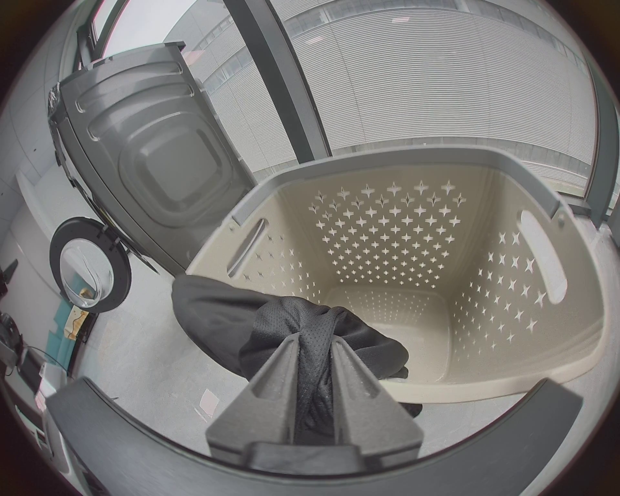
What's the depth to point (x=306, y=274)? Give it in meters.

0.37 m

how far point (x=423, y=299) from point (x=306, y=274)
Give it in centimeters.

29 cm

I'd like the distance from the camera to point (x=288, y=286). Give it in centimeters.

33 cm

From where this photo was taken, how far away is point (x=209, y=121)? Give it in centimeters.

36 cm

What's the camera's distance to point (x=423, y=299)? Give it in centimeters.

35 cm

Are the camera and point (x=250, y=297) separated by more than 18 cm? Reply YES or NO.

NO

